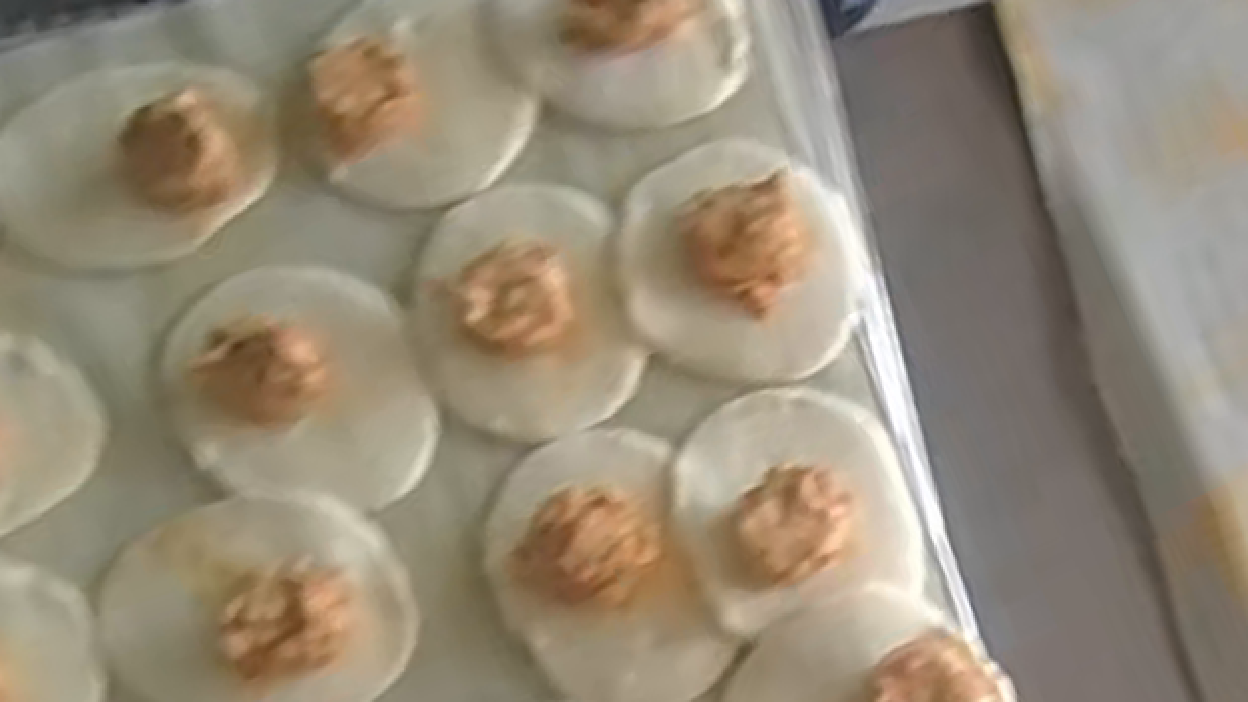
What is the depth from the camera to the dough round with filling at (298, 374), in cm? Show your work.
Opposite edges: (162, 394), (433, 396)
Actual span across the line of sight ≈ 10.0 cm
Span in pixels = √((433 − 162)² + (396 − 394)²) = 271 px
Focal length ≈ 1570 px
Depth = focal length × actual span / span in pixels = 1570 × 10.0 / 271 = 57.9 cm
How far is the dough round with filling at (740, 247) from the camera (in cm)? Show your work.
Opposite edges: (616, 267), (866, 269)
Actual span across the line of sight ≈ 9.6 cm
Span in pixels = √((866 − 616)² + (269 − 267)²) = 250 px
Depth = focal length × actual span / span in pixels = 1570 × 9.6 / 250 = 60.3 cm
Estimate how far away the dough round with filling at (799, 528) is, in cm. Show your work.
Opposite edges: (676, 533), (904, 475)
Actual span across the line of sight ≈ 8.4 cm
Span in pixels = √((904 − 676)² + (533 − 475)²) = 235 px
Depth = focal length × actual span / span in pixels = 1570 × 8.4 / 235 = 56.1 cm
